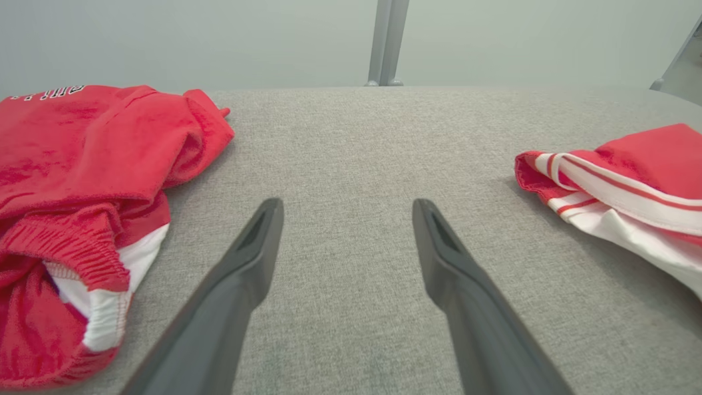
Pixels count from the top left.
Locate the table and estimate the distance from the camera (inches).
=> 337,193, 8.8 inches
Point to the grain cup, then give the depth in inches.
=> Not in view
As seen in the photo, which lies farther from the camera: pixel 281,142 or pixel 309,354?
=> Pixel 281,142
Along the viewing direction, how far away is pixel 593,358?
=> About 6.3 inches
